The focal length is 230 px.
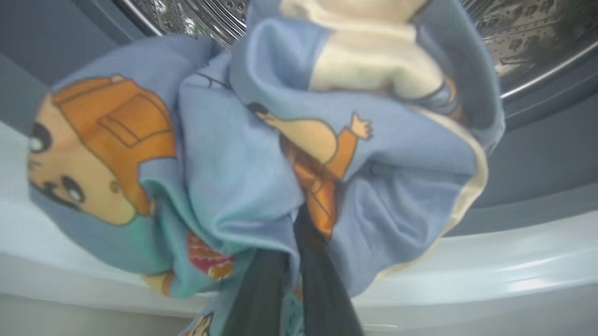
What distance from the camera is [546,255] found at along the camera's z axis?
12.8 cm

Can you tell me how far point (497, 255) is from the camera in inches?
5.27

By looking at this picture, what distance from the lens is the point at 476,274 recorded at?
14.3 cm

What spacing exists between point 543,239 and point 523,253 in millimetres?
14

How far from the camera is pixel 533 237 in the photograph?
0.404ft

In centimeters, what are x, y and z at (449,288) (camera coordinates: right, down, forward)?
(10.3, 8.6, 14.9)

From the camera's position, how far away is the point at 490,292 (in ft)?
0.467

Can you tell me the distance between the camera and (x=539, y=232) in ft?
0.397

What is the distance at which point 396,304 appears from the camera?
0.159 m

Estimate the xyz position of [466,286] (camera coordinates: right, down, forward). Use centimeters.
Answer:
(11.2, 8.4, 14.6)

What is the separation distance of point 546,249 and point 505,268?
2.5cm

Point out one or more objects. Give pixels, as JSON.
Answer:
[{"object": "steel drum", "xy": [514, 32]}, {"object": "clothes", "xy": [224, 153]}]

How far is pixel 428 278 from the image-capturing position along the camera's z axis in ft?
0.497
